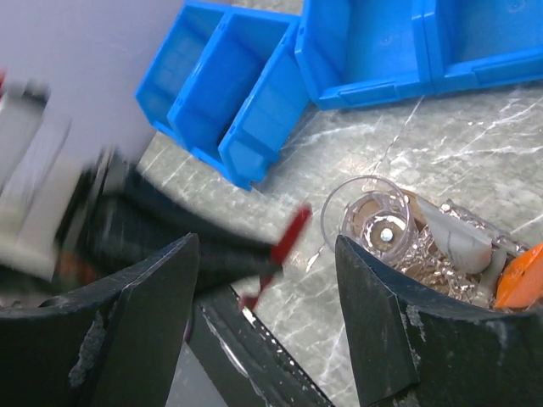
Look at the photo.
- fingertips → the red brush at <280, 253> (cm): 6.9
